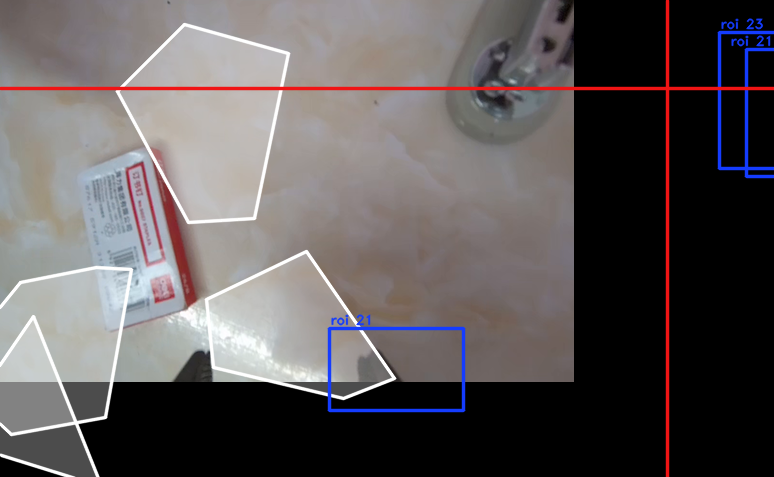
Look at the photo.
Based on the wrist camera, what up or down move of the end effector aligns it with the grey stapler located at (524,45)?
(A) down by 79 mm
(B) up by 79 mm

B

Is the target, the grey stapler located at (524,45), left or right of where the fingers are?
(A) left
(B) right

B

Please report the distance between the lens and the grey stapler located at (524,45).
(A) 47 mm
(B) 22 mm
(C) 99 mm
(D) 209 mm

C

